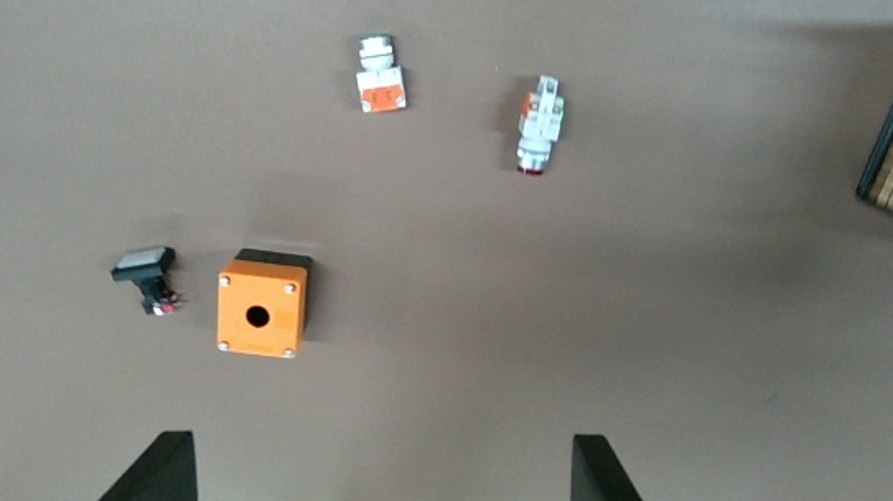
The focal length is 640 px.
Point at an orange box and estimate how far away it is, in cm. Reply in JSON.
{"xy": [262, 287], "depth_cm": 56.0}
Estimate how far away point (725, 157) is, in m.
0.581
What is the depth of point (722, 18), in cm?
54.3
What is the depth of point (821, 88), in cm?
56.0
